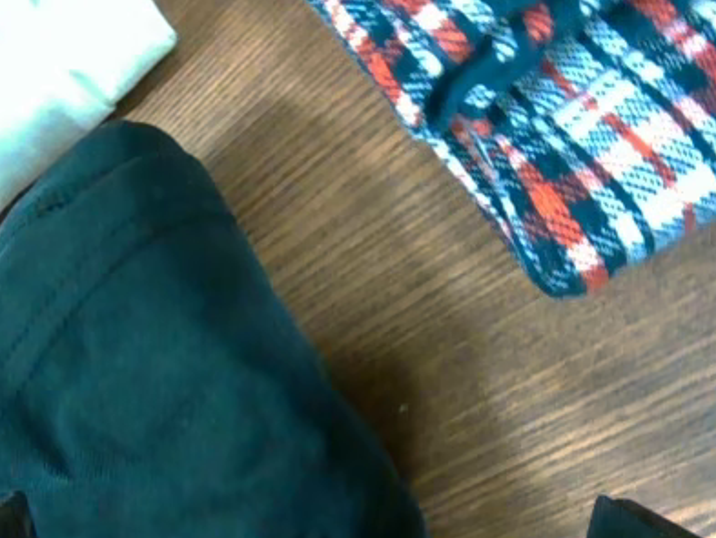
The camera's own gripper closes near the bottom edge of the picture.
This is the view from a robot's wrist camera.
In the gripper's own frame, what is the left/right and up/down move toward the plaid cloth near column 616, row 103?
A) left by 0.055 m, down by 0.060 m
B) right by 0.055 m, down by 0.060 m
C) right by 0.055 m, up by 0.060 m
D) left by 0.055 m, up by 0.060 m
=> C
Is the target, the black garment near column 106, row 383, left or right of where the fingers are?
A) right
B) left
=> B
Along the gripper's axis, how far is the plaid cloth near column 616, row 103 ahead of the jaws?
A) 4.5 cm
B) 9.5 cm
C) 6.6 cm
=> A
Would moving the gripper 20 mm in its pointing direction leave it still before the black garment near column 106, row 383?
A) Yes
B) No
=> A
